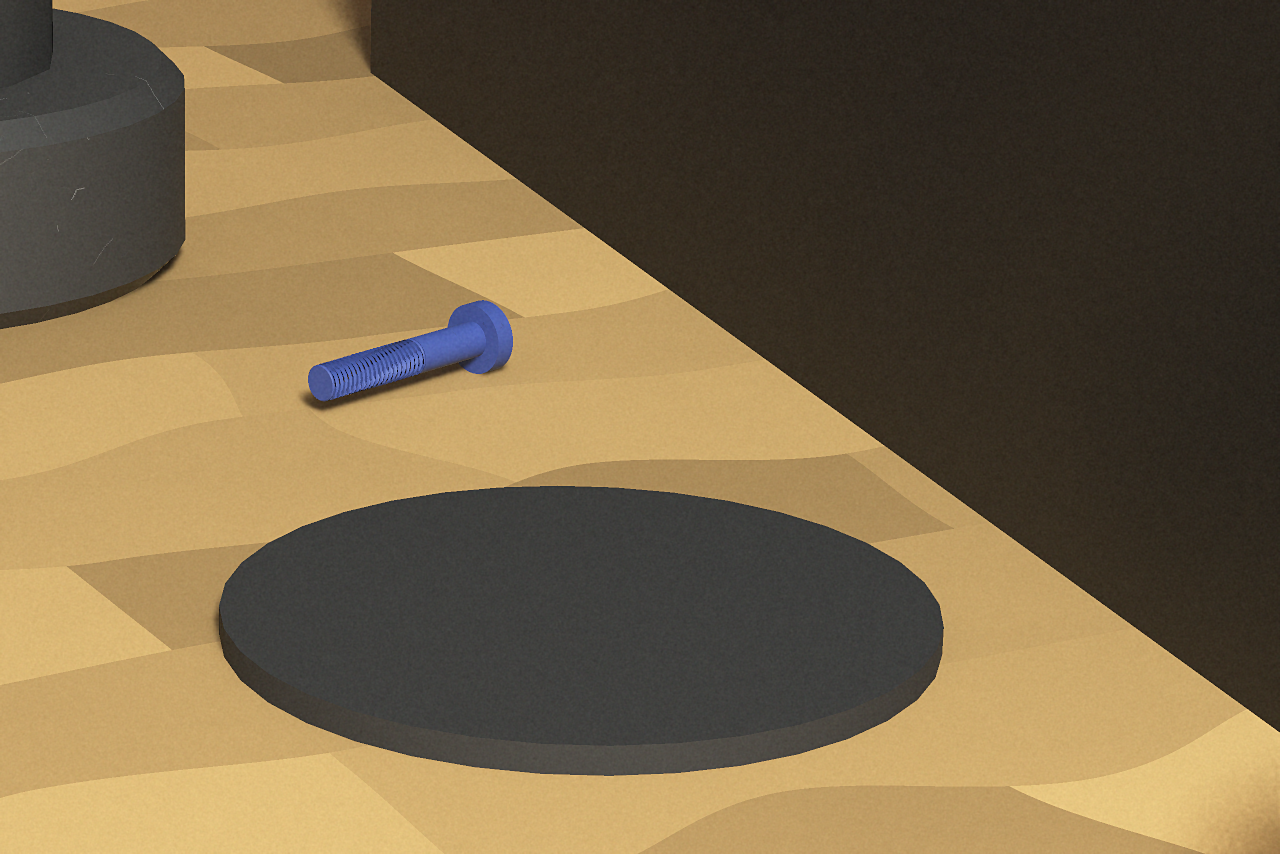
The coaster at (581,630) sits 54.1 centimetres from the camera.
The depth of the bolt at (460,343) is 65.1 centimetres.
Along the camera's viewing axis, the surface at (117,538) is 58.1 centimetres out.
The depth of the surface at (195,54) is 86.1 centimetres.
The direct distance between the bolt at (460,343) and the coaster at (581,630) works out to 11.8 centimetres.
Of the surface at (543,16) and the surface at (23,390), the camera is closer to the surface at (23,390).
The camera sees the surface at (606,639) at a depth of 53.9 centimetres.
